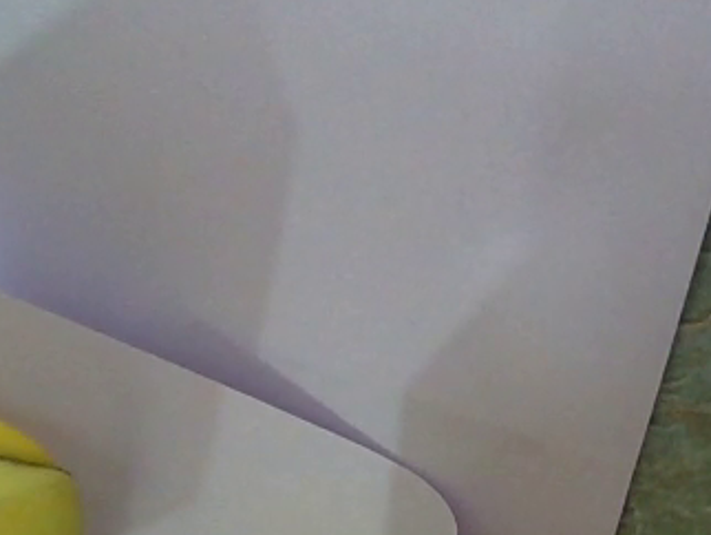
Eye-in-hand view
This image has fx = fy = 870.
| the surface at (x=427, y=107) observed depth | 8.9 cm |
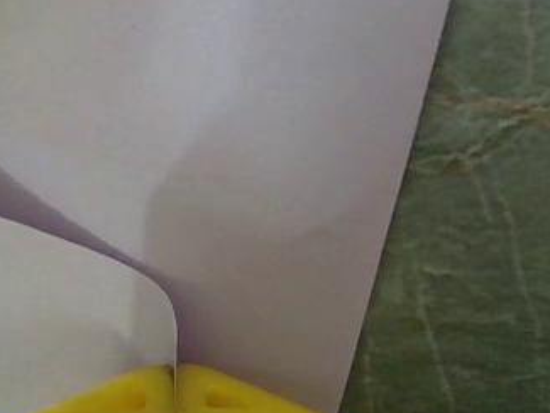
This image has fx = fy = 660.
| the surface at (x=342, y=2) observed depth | 7.9 cm |
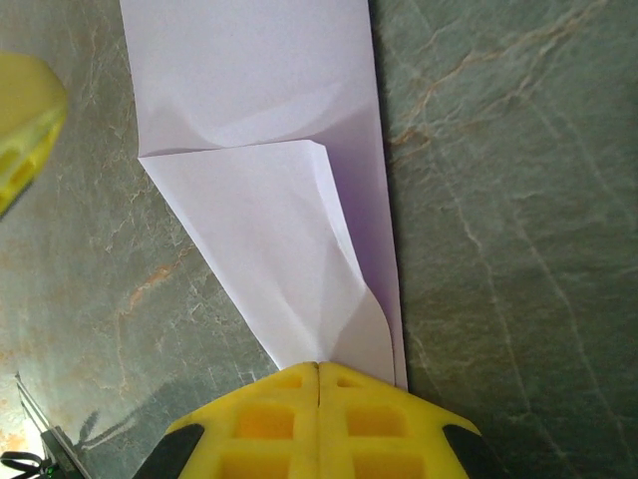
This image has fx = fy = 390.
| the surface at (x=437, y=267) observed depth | 6.7 cm |
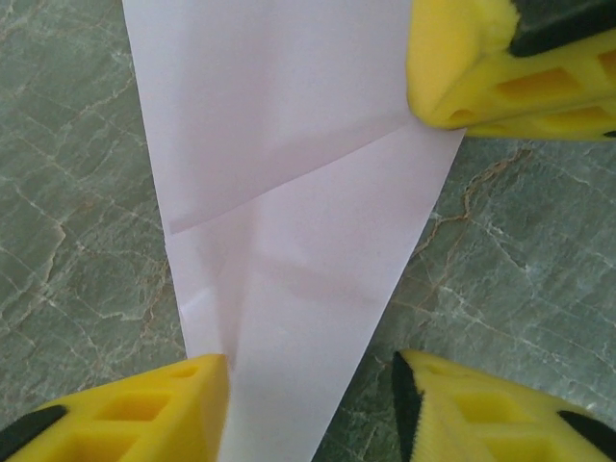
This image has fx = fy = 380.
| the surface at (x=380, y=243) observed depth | 11.3 cm |
